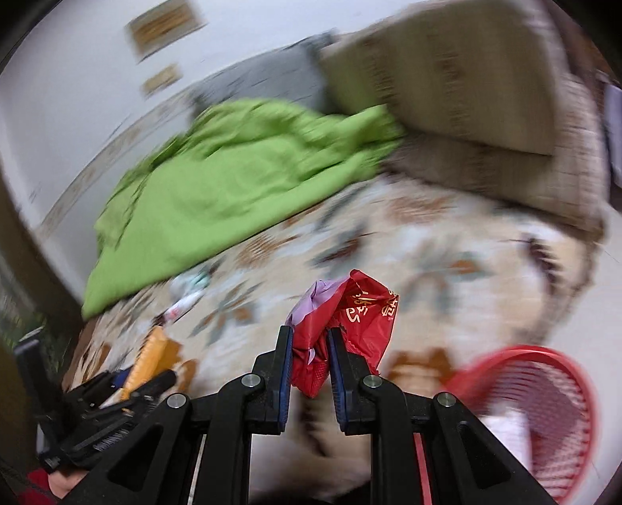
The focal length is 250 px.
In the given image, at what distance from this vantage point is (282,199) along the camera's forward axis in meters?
0.654

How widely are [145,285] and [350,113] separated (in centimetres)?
91.0

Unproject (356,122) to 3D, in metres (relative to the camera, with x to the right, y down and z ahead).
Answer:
(0.126, -0.361, 0.596)

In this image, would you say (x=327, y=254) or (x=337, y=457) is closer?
(x=337, y=457)

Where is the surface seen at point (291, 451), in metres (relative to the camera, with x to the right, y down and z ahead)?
(-0.020, 0.210, 0.193)

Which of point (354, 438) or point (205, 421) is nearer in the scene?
point (205, 421)

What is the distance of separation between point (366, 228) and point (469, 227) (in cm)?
19.6

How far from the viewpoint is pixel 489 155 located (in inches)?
14.71

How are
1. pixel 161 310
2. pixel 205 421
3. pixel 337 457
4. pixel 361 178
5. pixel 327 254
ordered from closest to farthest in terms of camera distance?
pixel 205 421 → pixel 337 457 → pixel 327 254 → pixel 161 310 → pixel 361 178

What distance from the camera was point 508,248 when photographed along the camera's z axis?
0.914 feet

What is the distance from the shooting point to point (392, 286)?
32.6cm

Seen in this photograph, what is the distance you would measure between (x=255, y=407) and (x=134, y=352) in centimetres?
52.2

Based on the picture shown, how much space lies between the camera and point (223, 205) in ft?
2.239

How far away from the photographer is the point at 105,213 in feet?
2.265

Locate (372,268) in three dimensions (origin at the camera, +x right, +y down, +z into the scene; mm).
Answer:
(96, 24, 370)

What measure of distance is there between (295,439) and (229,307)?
285 millimetres

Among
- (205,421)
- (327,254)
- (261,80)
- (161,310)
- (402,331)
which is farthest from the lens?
(261,80)

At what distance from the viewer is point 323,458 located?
18.3 centimetres

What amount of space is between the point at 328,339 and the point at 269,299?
322mm

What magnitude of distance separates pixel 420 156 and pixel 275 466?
2.240 feet

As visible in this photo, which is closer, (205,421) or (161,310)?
(205,421)

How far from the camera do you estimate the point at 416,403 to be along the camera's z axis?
62mm

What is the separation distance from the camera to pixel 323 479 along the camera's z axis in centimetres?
16.5
